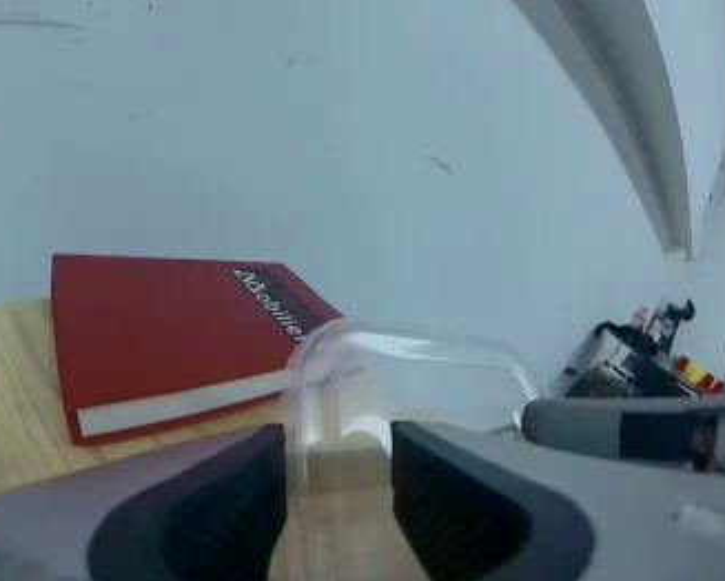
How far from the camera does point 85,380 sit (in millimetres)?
147

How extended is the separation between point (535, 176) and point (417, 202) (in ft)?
1.189

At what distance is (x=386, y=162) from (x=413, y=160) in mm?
53

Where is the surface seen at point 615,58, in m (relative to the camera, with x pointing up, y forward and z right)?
(0.577, 0.642, 0.677)

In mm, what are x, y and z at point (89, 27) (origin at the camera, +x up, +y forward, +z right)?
(264, 214, -277)

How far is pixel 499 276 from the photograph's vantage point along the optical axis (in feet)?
2.699

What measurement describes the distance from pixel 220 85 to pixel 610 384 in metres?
2.526

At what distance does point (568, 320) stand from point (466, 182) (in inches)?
40.29

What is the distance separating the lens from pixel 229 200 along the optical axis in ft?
1.284

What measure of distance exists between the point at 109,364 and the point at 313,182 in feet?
1.146

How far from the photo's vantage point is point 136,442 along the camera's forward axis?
0.171 metres

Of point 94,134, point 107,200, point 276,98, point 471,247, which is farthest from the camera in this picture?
point 471,247

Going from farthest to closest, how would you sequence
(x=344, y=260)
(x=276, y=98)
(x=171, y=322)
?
(x=344, y=260) → (x=276, y=98) → (x=171, y=322)

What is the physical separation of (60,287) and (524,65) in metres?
0.773

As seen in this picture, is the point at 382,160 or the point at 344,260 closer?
the point at 382,160

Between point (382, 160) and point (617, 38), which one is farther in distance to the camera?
point (617, 38)

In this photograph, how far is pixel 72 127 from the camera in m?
0.254

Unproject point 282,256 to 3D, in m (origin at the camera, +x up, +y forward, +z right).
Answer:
(0.049, 0.472, -0.115)

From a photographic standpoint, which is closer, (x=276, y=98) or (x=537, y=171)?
(x=276, y=98)

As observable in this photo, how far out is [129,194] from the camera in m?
0.322

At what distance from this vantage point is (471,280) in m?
0.759

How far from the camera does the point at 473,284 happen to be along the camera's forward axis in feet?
2.535

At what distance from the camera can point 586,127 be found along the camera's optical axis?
74.3 centimetres
